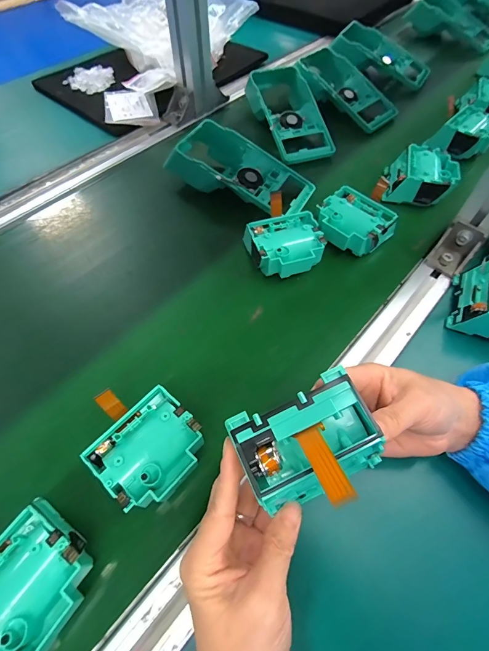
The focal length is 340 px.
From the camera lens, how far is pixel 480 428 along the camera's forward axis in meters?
0.242

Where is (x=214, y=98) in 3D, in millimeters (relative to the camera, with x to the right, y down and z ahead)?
(-50, -369, 555)

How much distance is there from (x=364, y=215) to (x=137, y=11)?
0.556 metres

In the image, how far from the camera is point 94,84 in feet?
1.877

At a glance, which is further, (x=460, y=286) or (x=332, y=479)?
(x=460, y=286)

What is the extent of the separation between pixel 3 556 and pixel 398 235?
0.472 m

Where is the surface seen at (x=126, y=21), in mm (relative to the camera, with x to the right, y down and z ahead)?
(-197, -510, 572)

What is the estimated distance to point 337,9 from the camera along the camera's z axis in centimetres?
91.7

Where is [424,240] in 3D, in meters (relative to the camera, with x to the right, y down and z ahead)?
(0.216, -0.103, 0.411)

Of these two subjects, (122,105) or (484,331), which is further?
(122,105)

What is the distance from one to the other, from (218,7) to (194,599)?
0.797 metres

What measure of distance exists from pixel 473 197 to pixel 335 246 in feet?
0.483

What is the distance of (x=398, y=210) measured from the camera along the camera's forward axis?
1.433 ft

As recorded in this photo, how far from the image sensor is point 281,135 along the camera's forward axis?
0.499m

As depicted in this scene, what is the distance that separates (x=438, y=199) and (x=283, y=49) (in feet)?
1.874

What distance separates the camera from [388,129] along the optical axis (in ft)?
1.809

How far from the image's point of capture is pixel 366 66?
2.068 ft

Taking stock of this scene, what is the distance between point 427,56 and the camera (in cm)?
76.3

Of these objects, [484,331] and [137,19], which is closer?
[484,331]

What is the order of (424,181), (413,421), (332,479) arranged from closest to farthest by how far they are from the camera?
(332,479)
(413,421)
(424,181)

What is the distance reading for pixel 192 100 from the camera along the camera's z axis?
0.528m

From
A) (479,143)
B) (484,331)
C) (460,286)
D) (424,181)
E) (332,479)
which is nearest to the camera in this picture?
(332,479)
